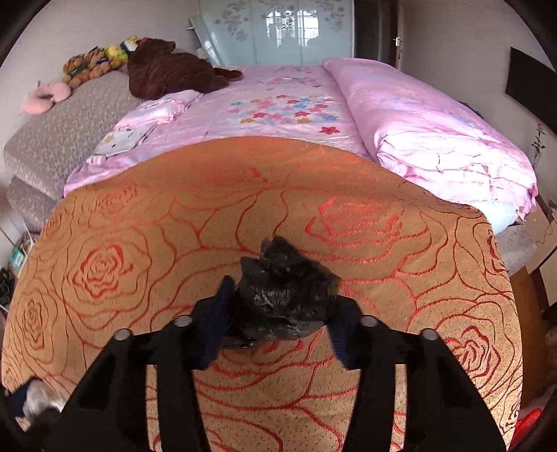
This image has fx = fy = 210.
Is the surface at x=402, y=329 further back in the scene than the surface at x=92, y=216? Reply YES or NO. NO
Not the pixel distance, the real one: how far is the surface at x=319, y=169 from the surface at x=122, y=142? 862 millimeters
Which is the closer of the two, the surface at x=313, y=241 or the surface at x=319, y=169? The surface at x=313, y=241
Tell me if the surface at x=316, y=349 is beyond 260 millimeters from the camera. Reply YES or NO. NO
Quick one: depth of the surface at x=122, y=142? 662 millimeters
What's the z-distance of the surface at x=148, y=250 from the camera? 153 millimeters
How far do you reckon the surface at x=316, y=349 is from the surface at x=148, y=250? 145 millimeters
